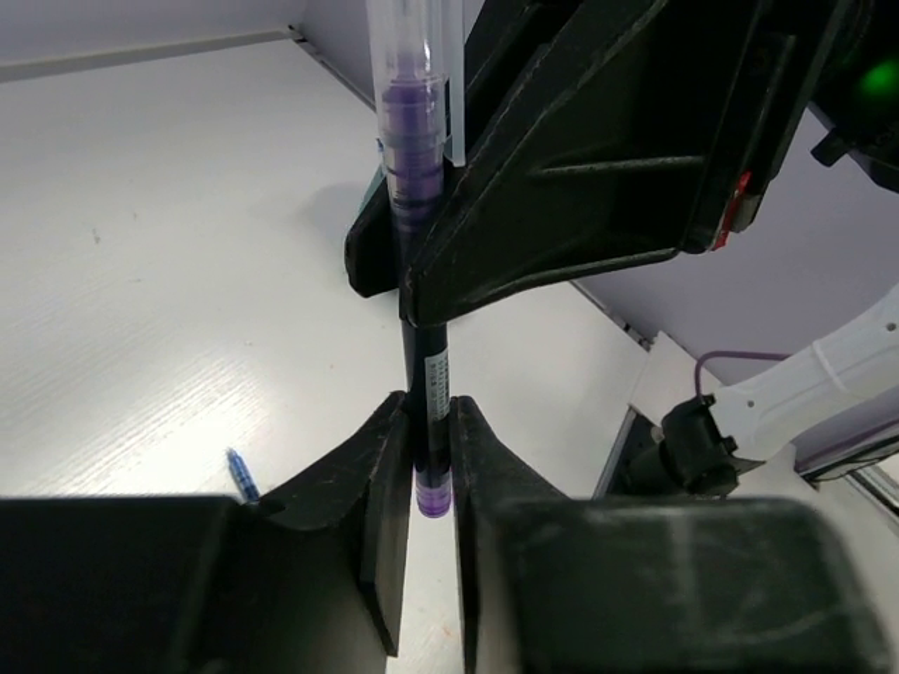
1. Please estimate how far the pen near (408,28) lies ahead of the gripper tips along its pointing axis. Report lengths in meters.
For the fingertips to be even with the pen near (408,28), the arm must advance 0.009m.
